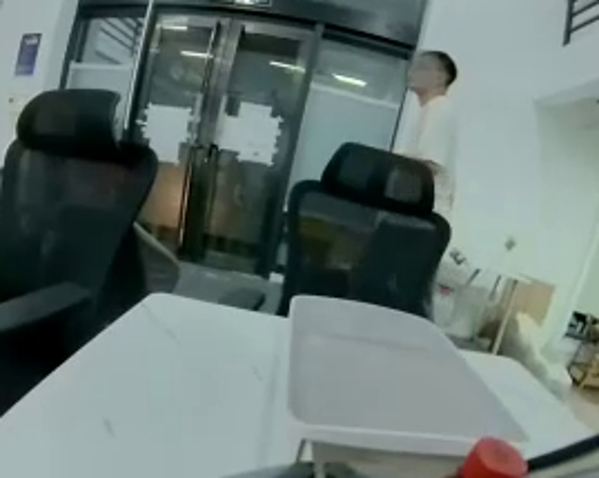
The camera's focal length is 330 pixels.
[request] Depth of the red cap seen at <488, 459> from the viewer (metres)? Just the number.
[reply] 0.12
[request] Which is further off, point <94, 256> or point <522, 221>?
[reply] point <522, 221>
[request] distance camera point <519, 56>
(in metres) Just the number.
[reply] 2.71
[request] From the camera, how far is point <132, 132> (metres)? Just the number.
[reply] 3.21
[request] From the camera, how far is point <346, 61> (metres)? Just the number.
[reply] 3.15
[request] Estimate depth: point <190, 154>. (in metres) Just the number.
[reply] 3.24
[request] If I'm looking through this camera, how far away is point <103, 312> (metres)? Just the number.
[reply] 0.77
